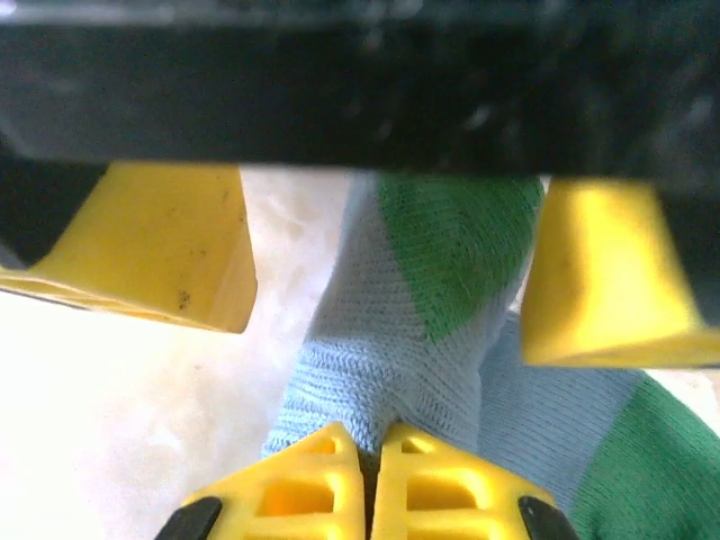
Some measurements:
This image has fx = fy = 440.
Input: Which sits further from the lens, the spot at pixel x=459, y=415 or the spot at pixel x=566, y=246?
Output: spot at pixel x=459, y=415
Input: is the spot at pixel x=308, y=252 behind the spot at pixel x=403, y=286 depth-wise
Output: yes
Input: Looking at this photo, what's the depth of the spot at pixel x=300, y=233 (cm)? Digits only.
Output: 14.1
